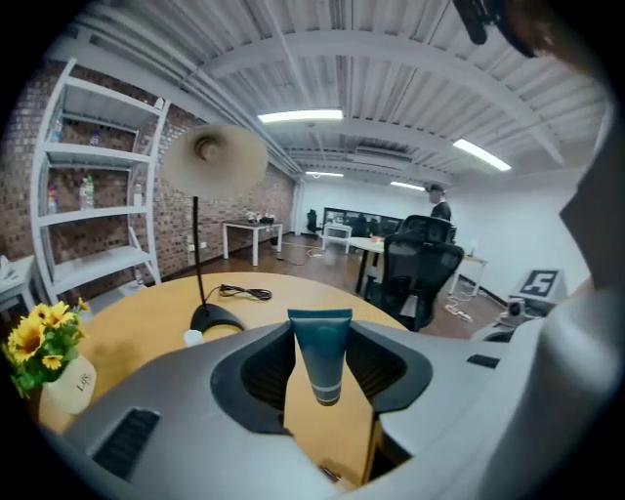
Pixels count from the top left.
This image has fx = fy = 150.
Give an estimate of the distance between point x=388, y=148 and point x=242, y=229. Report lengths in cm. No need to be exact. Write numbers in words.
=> four hundred eighteen centimetres
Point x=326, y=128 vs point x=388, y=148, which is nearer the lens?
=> point x=326, y=128
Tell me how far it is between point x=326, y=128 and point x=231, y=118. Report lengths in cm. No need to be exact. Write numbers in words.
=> one hundred seventy-five centimetres
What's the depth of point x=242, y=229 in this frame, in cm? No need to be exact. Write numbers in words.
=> three hundred twenty-two centimetres
